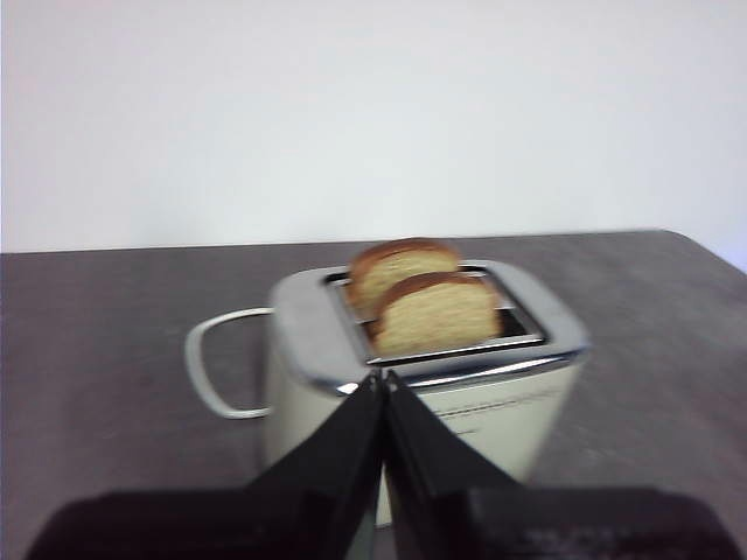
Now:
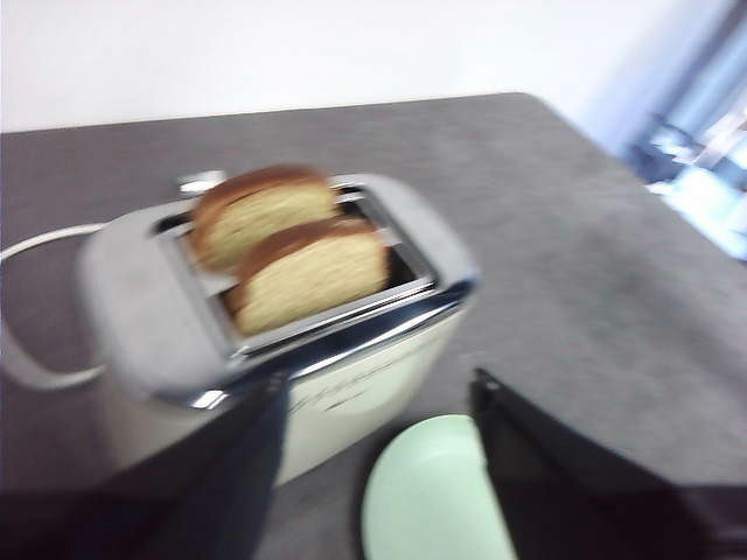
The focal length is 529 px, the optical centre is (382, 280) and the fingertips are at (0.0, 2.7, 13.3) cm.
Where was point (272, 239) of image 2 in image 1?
[404, 282]
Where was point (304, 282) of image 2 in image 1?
[428, 320]
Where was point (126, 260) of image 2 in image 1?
[301, 296]
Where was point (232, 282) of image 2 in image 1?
[374, 318]
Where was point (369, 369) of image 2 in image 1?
[481, 402]
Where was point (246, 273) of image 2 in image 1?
[383, 304]
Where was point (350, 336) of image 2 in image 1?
[463, 364]
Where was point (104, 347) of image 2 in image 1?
[280, 344]
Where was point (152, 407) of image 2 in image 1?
[308, 390]
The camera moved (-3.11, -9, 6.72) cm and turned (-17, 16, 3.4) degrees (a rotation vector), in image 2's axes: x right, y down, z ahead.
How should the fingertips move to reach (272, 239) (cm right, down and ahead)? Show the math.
In image 1: (404, 282)
Lens distortion: small
With the camera's turn undone = (404, 282) rotated by (17, -16, -3.4) degrees = (245, 120)
Disparity in y = 120 - 239 = -119 px
Pixels from centre = 120 - 280 = -160 px
Depth = (focal length × move down - pixels from centre × move ahead) / disparity = (529 × (-9) - (-160) × 6.72) / (-119) = (-4761 - (-1075.2)) / (-119) = -3685.8 / (-119) = 31.0 cm
Right of the camera = (x - centre x) × depth / focal length = (272 - 382) × 31.0 / 529 = -6.4 cm
Down from the camera = (y - centre y) × depth / focal length = (239 - 280) × 31.0 / 529 = -2.4 cm
Offset = (right, down, depth) - fingertips = (-6.4, -2.4, 31.0) - (0.0, 2.7, 13.3) = (-6.4, -5.1, 17.7) cm
Would the fingertips close on that exact spot? no
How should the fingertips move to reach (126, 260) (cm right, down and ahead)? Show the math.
In image 1: (301, 296)
Lens distortion: small
With the camera's turn undone = (301, 296) rotated by (17, -16, -3.4) degrees = (128, 139)
Disparity in y = 139 - 260 = -121 px
Pixels from centre = 139 - 280 = -141 px
Depth = (focal length × move down - pixels from centre × move ahead) / disparity = (529 × (-9) - (-141) × 6.72) / (-121) = (-4761 - (-947.52)) / (-121) = -3813.48 / (-121) = 31.5 cm
Right of the camera = (x - centre x) × depth / focal length = (126 - 382) × 31.5 / 529 = -15.2 cm
Down from the camera = (y - centre y) × depth / focal length = (260 - 280) × 31.5 / 529 = -1.2 cm
Offset = (right, down, depth) - fingertips = (-15.2, -1.2, 31.5) - (0.0, 2.7, 13.3) = (-15.2, -3.9, 18.2) cm
Would the fingertips close on that exact spot? no
